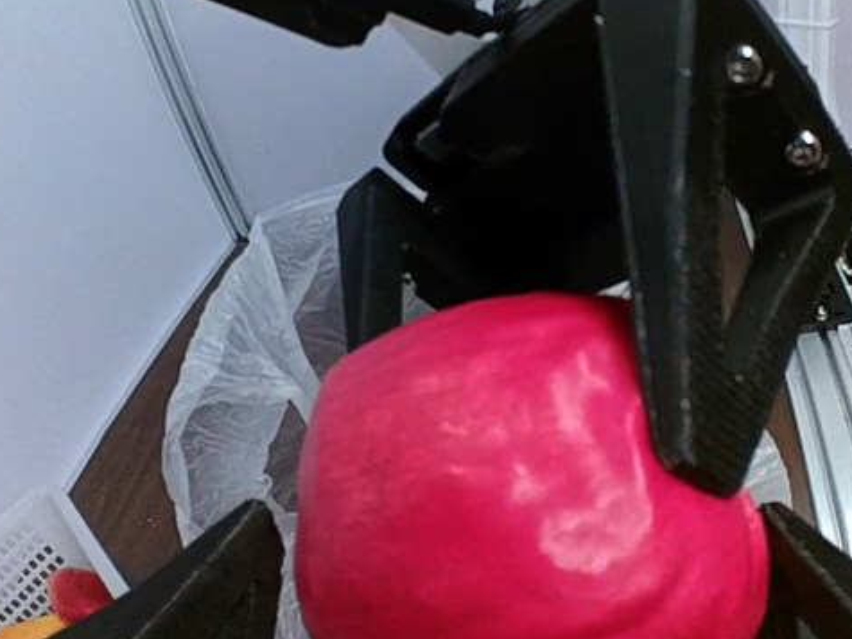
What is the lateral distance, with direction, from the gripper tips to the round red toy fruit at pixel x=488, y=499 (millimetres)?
3 mm left
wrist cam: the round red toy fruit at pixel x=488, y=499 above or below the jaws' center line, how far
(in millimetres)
36 mm up
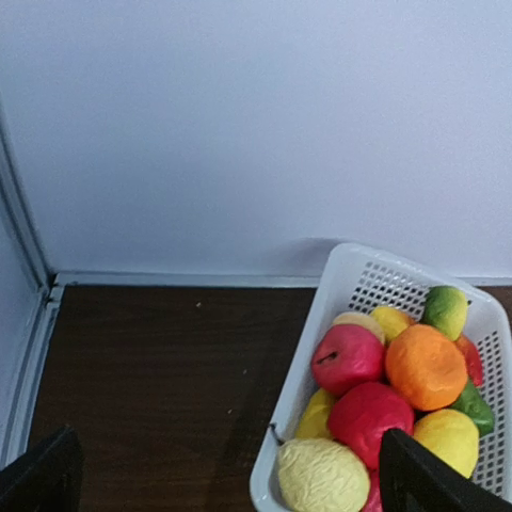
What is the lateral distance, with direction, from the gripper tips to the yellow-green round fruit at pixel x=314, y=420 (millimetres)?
83 mm right
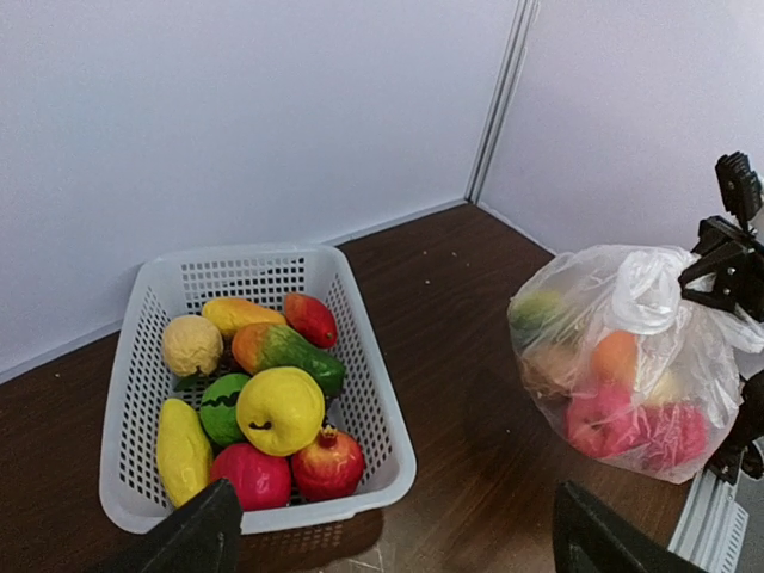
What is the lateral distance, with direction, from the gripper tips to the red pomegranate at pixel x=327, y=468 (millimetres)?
59 mm left
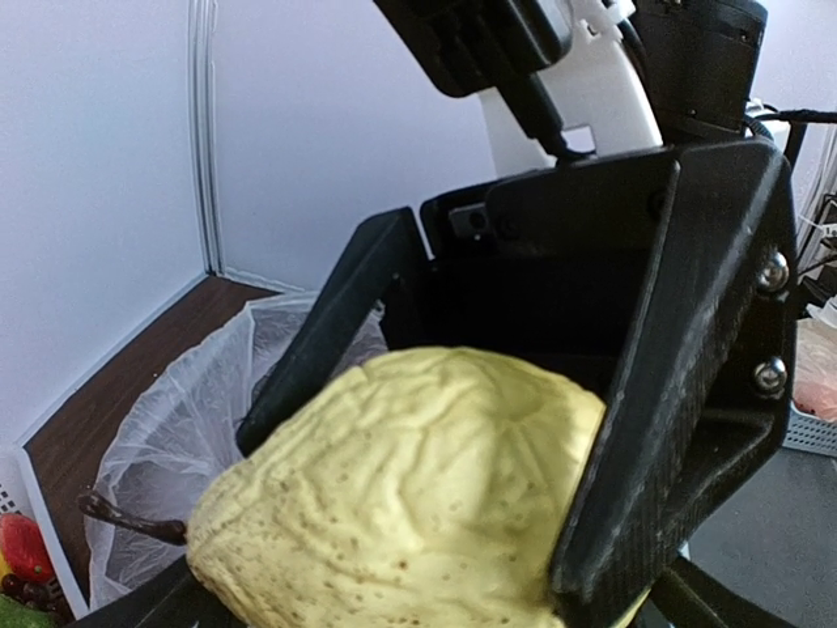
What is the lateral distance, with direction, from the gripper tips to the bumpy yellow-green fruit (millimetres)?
3 mm left
